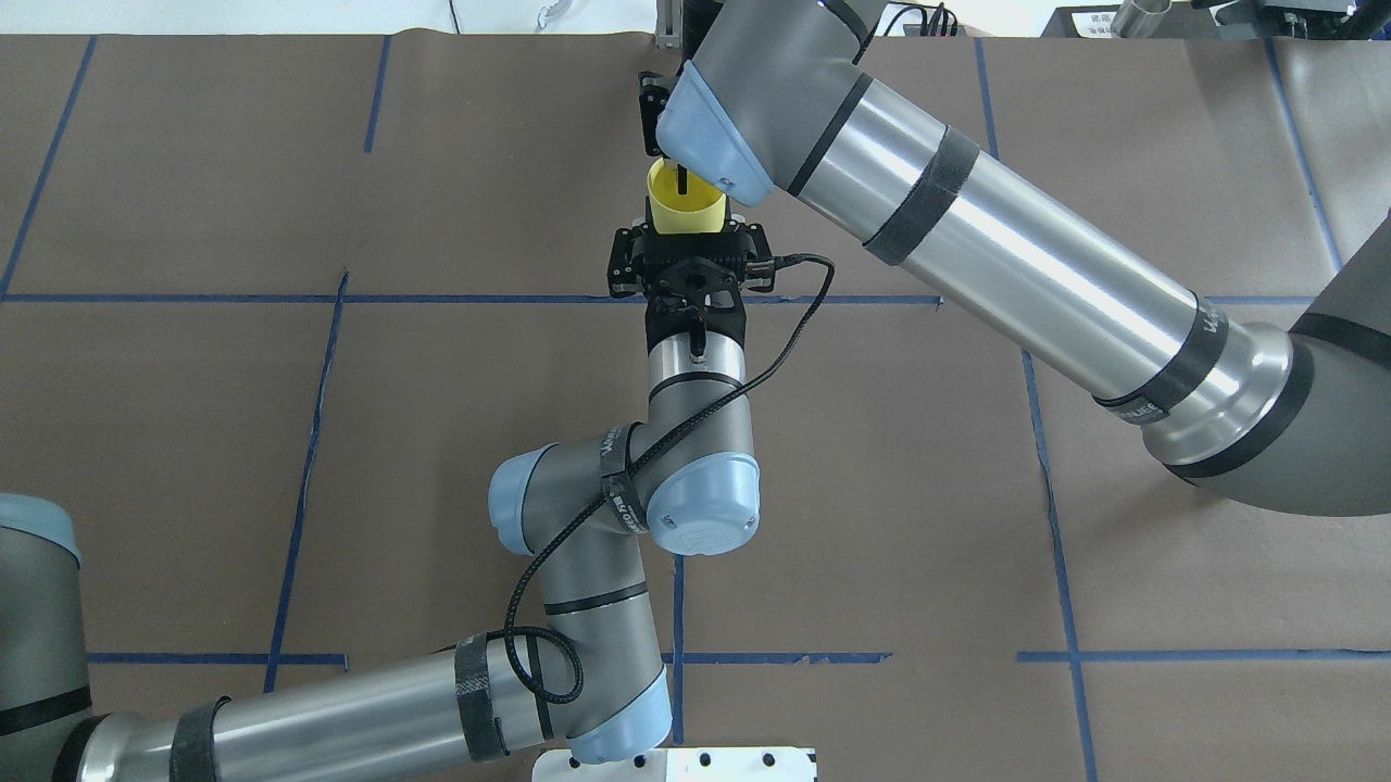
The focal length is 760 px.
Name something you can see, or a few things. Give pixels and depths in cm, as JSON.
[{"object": "small metal cup", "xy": [1135, 19], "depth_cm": 107.7}]
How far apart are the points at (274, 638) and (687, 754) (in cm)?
42.7
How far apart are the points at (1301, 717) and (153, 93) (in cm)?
150.6
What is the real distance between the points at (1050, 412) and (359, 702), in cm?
73.4
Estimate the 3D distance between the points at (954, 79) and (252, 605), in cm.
104.8
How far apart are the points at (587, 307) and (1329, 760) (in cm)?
88.1
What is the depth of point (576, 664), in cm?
51.2
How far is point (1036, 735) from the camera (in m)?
0.735
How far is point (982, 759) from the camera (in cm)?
73.1
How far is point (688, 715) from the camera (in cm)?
73.6
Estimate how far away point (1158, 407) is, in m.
0.414
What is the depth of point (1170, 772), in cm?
72.7
